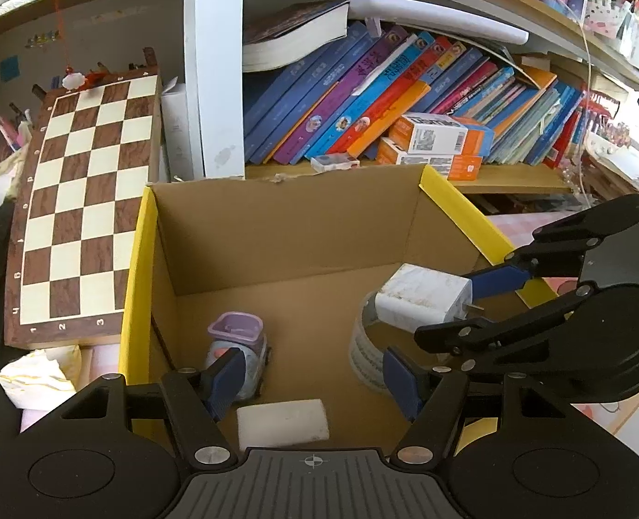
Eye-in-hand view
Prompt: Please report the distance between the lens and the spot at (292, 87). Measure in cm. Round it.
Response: 37

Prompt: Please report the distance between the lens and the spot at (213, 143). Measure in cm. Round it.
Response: 30

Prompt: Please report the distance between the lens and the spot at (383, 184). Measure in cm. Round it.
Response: 29

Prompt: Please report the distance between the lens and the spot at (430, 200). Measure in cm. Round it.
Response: 29

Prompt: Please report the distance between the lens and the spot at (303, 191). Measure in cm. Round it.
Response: 27

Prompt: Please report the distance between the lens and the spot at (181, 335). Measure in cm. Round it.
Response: 27

